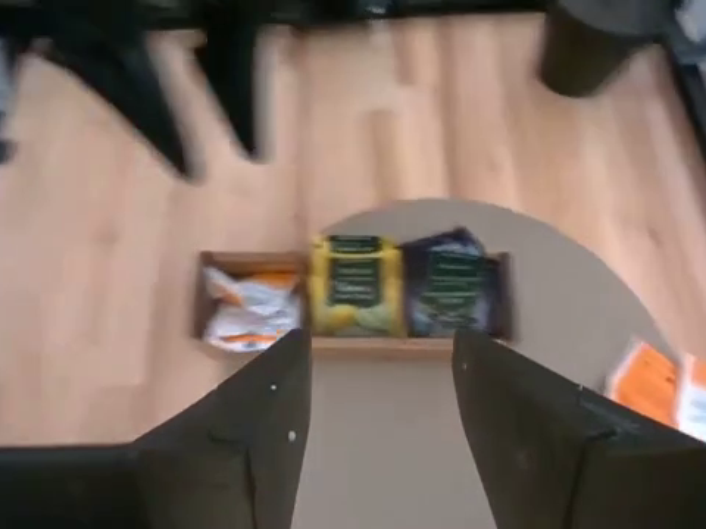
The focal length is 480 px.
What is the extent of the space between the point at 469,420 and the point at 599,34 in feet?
1.430

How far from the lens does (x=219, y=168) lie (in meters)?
0.480

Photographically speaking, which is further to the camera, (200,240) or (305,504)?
(200,240)

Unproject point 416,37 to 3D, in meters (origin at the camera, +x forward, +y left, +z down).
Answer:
(0.541, -0.072, -0.257)

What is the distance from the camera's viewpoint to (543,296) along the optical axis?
1.377 ft

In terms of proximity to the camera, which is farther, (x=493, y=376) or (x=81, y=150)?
(x=81, y=150)

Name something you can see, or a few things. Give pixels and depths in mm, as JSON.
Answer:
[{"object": "tray", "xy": [203, 279], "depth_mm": 363}]

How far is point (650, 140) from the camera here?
1.576 feet

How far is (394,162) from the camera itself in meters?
0.478

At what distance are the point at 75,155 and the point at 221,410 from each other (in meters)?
0.522

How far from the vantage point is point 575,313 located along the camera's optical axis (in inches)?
16.25

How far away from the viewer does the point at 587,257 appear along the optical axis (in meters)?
0.432

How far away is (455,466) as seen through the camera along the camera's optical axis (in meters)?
0.369

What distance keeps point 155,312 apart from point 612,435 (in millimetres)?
419

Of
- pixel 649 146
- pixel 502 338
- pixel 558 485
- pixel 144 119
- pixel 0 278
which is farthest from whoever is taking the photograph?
pixel 649 146

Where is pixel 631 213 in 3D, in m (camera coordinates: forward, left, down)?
(0.450, -0.261, -0.047)

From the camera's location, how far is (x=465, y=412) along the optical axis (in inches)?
3.91

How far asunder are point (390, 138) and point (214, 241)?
20.5cm
